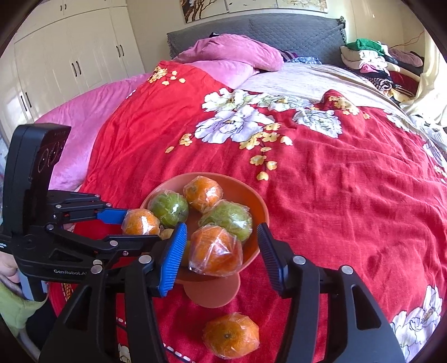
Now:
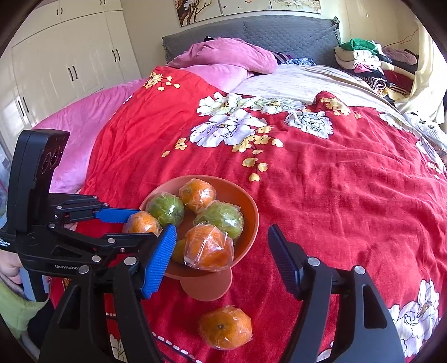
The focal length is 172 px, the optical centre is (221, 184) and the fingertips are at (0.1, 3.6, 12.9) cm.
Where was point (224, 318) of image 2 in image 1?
[231, 327]
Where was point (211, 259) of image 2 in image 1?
[218, 264]
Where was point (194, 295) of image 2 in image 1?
[198, 301]
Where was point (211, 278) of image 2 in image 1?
[218, 284]
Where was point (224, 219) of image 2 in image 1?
[233, 220]
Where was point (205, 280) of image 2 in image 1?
[211, 286]
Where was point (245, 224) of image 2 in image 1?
[254, 226]
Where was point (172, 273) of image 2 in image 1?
[177, 277]
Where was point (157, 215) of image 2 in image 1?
[160, 215]
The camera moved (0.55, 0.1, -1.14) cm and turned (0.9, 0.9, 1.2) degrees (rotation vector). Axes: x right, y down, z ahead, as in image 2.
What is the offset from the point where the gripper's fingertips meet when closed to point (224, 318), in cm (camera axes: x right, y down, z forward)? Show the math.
In image 1: (231, 327)
Lens distortion: too large to triangulate
Depth by eye ≈ 10.0 cm
Right of the camera ≈ 0.2 cm
Down from the camera ≈ 10.1 cm
Offset = (right, down, depth) − fingertips = (0.2, 10.1, 10.0) − (0.1, 3.6, 12.9) = (0.1, 6.5, -2.9) cm
Between the fingers? no
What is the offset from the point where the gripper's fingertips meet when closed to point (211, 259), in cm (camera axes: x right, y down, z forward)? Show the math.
In image 1: (218, 264)
Lens distortion: small
Corrected for the turn = (218, 264) rotated by (-0.9, -0.9, -1.2) degrees = (217, 267)
Parallax in y = 267 − 259 = 8 px, too small to triangulate
Depth by eye ≈ 12.3 cm
Right of the camera ≈ -0.8 cm
Down from the camera ≈ 5.8 cm
Offset = (right, down, depth) − fingertips = (-0.8, 5.8, 12.3) − (0.1, 3.6, 12.9) = (-0.9, 2.2, -0.6) cm
Between the fingers? no
